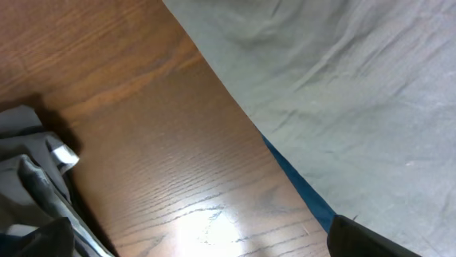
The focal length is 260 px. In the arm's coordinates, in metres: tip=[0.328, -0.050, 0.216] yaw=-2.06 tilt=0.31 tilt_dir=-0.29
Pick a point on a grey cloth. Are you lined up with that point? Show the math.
Grey cloth: pixel (6, 187)
Spot straight below the gripper: (211, 148)
Error right in the picture ≈ -0.254 m
Error up in the picture ≈ -0.051 m
Picture right, in the arm's axes = (cos(yaw), sin(yaw)) = (cos(-2.06), sin(-2.06)) = (-0.470, -0.883)
Picture up, in the arm's axes = (-sin(yaw), cos(yaw)) = (0.883, -0.470)
Move = error right · picture right + error up · picture up = -0.254 · (-0.470, -0.883) + (-0.051) · (0.883, -0.470) = (0.074, 0.248) m
Target = tip + move = (0.328, -0.050) + (0.074, 0.248) = (0.402, 0.198) m
Distance to move = √(0.074² + 0.248²) = 0.259 m
Lined up (within 0.02 m)? 0.259 ≥ 0.02, so no
